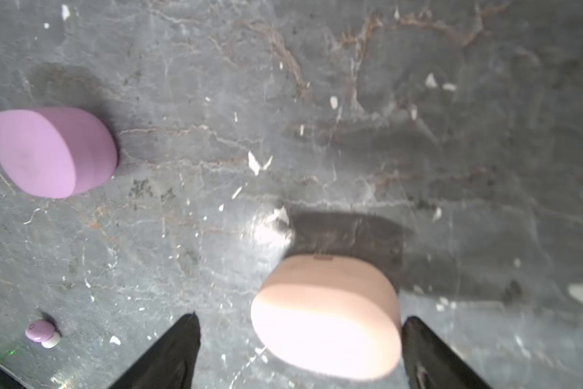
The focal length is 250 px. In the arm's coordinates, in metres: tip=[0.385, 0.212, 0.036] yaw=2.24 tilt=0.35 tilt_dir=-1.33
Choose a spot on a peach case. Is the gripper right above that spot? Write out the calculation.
Peach case: at (327, 316)
Spot straight below the gripper: (305, 327)
Offset right in the picture ≈ 0.009 m
Offset up in the picture ≈ 0.010 m
Picture right, in the arm's axes = (cos(yaw), sin(yaw)) = (cos(2.24), sin(2.24)) = (-0.620, 0.784)
Picture up, in the arm's axes = (-sin(yaw), cos(yaw)) = (-0.784, -0.620)
Move = offset right × picture right + offset up × picture up = 0.009 × (-0.620, 0.784) + 0.010 × (-0.784, -0.620) = (-0.013, 0.001) m
Target = tip + move = (0.385, 0.212) + (-0.013, 0.001) = (0.372, 0.213) m
Distance to move = √((-0.013)² + 0.001²) = 0.013 m
Lined up (within 0.02 m)? 0.013 < 0.02, so yes
